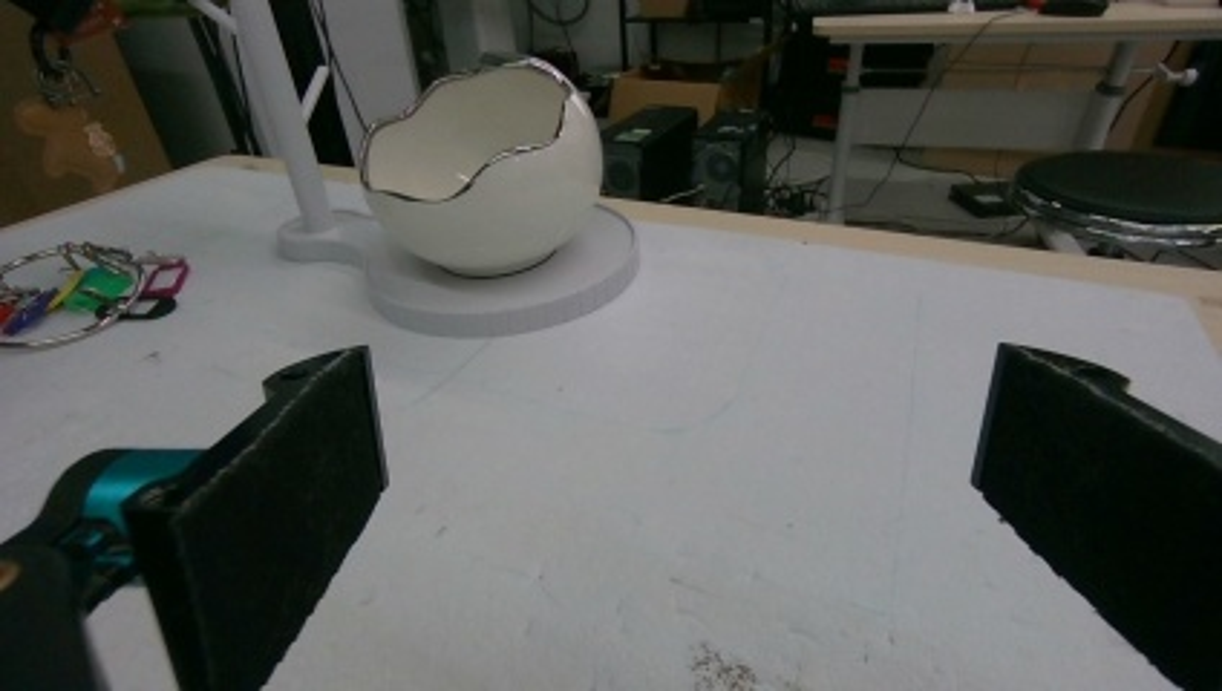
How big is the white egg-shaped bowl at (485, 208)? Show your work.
Physical size ≈ 12.4 cm
Opposite edges: (366, 200), (599, 148)
Size in pixels = √((599 − 366)² + (200 − 148)²) = 239 px
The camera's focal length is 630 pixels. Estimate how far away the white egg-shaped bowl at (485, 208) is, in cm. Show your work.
Distance = focal length × physical size / size in pixels = 630 × 12.4 / 239 = 32.7 cm
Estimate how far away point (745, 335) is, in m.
0.320
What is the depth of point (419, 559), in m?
0.215
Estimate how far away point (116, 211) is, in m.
0.536
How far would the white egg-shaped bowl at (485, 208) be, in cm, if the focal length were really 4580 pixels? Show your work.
Distance = focal length × physical size / size in pixels = 4580 × 12.4 / 239 = 237.6 cm
